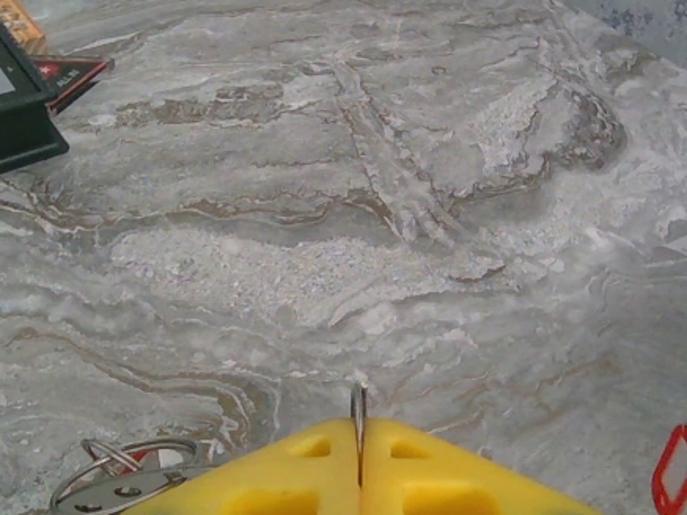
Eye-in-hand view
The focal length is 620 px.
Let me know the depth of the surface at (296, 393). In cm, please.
That's 30.1 centimetres.
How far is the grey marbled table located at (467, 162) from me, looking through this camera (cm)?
Approximately 43.4 centimetres.
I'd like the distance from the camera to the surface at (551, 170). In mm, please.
About 444 millimetres from the camera.
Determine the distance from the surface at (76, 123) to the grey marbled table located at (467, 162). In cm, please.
About 26.5 centimetres.
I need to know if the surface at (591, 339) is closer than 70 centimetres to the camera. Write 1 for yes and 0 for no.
1
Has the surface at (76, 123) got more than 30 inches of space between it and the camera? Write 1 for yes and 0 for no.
0
